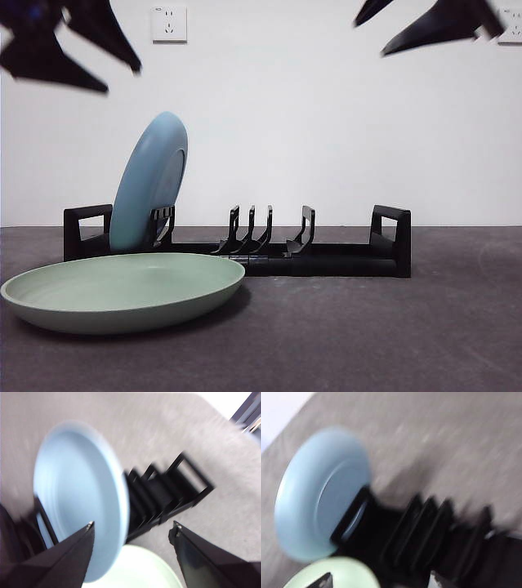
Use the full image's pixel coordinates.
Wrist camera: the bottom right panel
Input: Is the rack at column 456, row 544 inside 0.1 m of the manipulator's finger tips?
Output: No.
